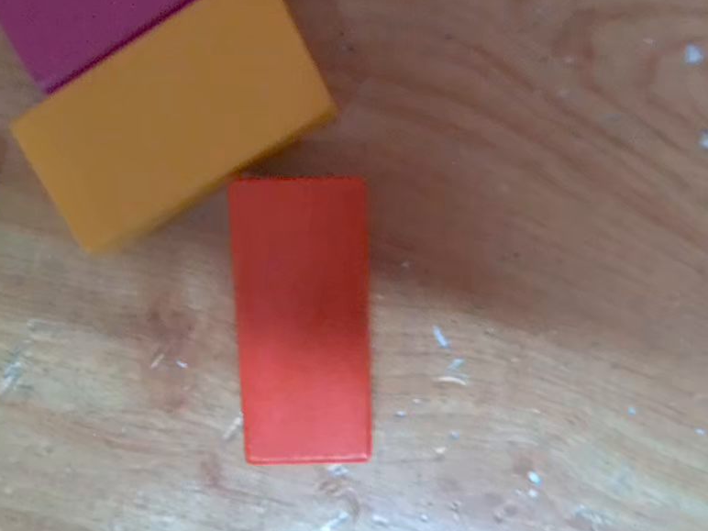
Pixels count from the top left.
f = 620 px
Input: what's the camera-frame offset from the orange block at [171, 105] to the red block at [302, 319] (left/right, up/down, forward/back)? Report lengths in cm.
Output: 2.5 cm to the right, 4.0 cm down, 0.9 cm forward.
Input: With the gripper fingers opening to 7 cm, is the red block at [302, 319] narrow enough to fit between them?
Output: Yes.
